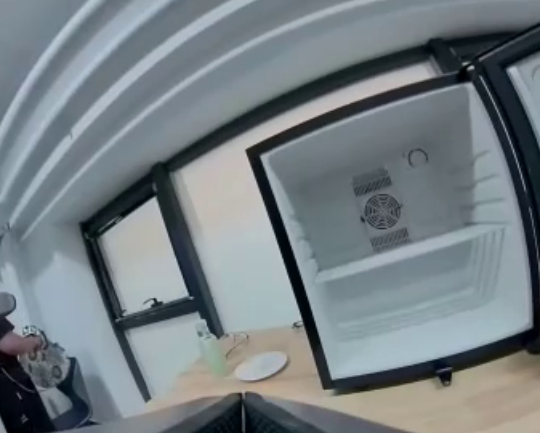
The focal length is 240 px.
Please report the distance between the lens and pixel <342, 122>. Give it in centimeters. 38.3 centimeters
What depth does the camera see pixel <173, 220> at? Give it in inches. 53.7 inches
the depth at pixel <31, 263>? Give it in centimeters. 149.7 centimeters
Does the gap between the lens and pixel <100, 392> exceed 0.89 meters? yep
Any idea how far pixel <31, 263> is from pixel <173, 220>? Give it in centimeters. 151.5 centimeters
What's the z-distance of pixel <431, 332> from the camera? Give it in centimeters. 39.1 centimeters
